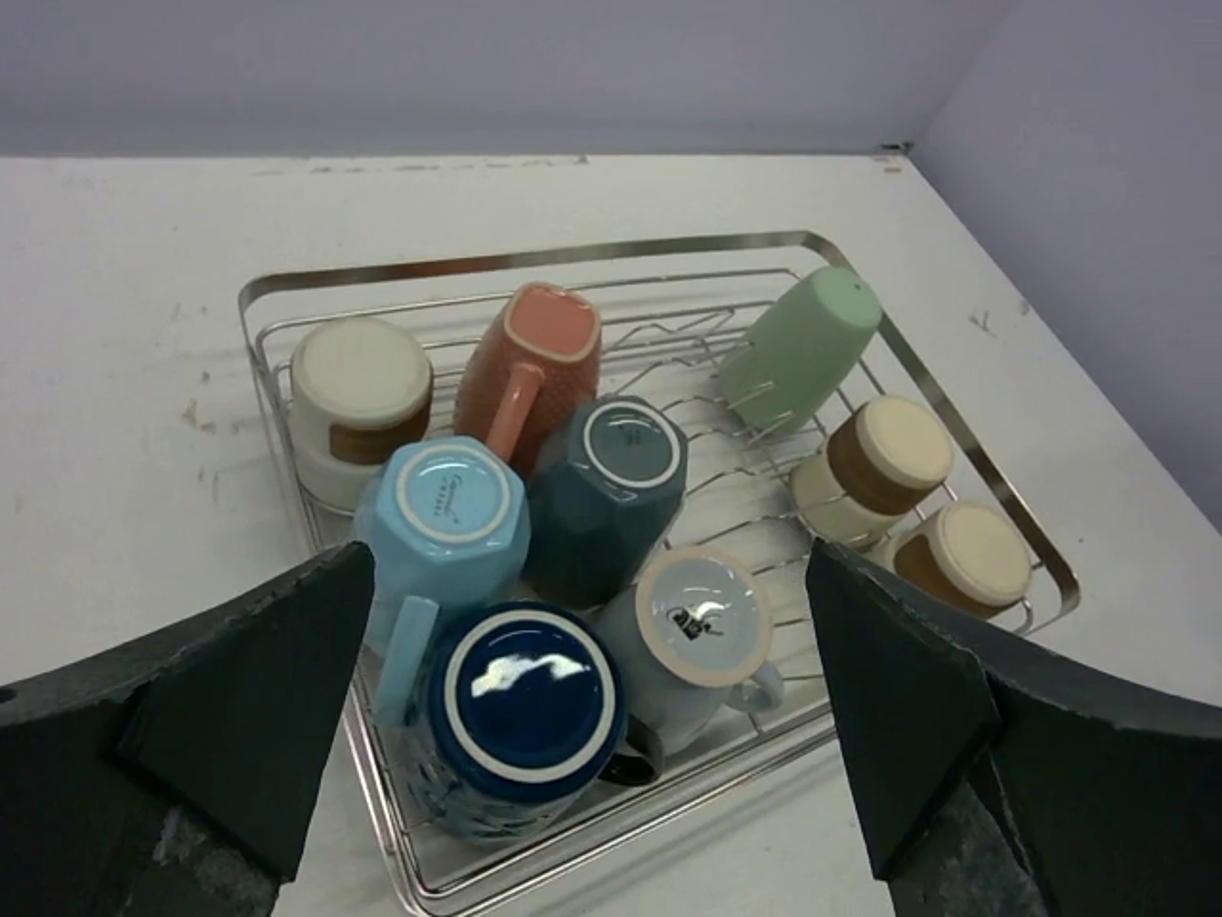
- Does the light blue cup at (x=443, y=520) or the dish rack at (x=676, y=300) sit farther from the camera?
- It's the dish rack.
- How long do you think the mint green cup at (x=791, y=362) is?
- close to 4.8in
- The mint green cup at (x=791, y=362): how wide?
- It's about 2.7in across.
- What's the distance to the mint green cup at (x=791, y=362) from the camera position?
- I'd estimate 19.2in.
